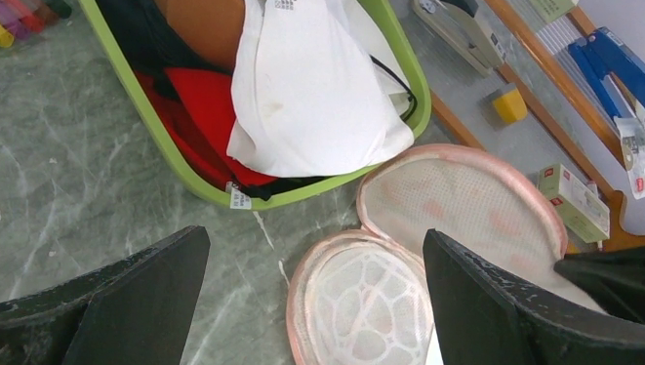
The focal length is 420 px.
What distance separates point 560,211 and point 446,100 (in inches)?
8.42

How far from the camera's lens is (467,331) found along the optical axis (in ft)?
0.330

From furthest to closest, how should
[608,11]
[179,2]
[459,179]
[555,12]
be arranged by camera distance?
1. [608,11]
2. [555,12]
3. [459,179]
4. [179,2]

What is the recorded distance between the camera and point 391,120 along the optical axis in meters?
0.371

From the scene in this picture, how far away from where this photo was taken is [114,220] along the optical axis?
0.326 m

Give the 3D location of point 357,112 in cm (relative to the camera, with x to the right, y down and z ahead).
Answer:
(2.9, -5.7, 34.7)

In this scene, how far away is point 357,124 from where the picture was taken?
0.346 metres

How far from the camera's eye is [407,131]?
369mm

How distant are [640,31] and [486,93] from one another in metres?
0.280

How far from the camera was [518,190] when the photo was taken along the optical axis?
0.310 meters

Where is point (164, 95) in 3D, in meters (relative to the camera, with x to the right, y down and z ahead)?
(-0.120, -0.067, 0.324)

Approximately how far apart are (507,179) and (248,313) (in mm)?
234

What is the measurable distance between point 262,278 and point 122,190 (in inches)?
5.34

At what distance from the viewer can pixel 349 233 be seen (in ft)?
1.335

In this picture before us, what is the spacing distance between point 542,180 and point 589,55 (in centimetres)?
18.5

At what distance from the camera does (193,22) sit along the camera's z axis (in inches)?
12.19

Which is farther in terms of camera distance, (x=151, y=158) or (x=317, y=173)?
(x=151, y=158)

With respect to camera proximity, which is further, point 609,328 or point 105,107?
point 105,107

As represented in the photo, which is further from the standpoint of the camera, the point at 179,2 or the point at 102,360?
the point at 179,2

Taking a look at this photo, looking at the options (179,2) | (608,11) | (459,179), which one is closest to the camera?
(179,2)

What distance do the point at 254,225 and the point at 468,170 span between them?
190 mm

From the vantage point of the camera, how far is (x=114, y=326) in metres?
0.088

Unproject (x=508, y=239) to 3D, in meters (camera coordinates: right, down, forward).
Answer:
(0.151, 0.046, 0.337)
